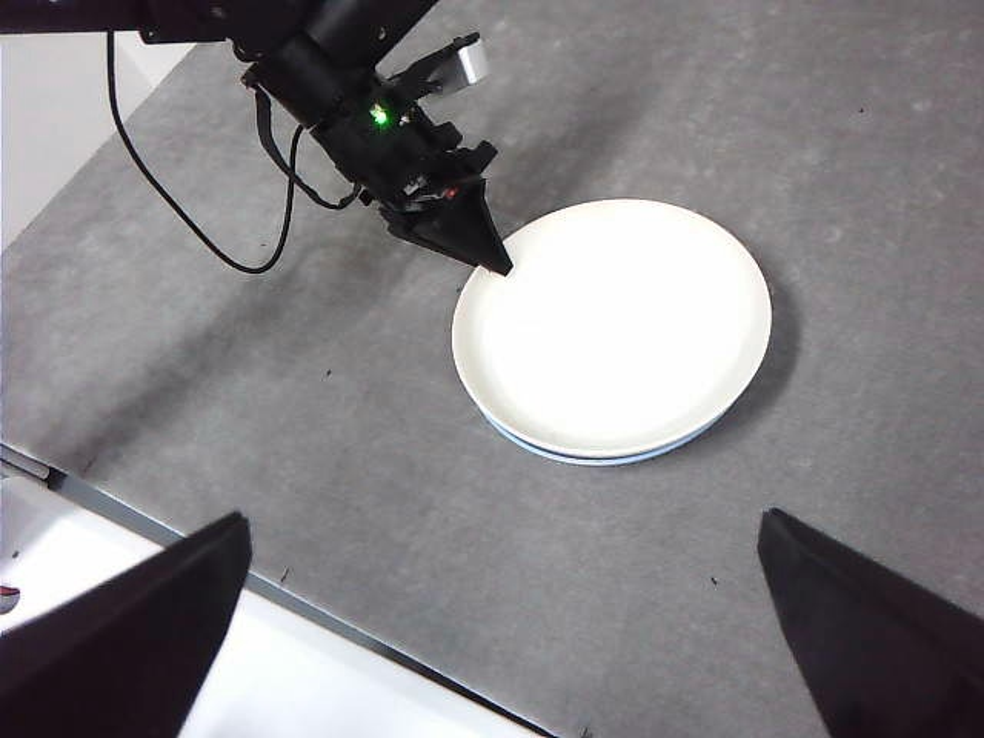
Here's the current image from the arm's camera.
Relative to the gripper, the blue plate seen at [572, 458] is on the right.
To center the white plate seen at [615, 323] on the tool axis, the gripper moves 0.078 meters right and 0.077 meters down.
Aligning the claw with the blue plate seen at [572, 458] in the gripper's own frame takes 0.042 meters right and 0.138 meters down.
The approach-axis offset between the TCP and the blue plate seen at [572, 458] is 0.277 meters.
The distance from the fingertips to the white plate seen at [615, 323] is 0.379 meters.
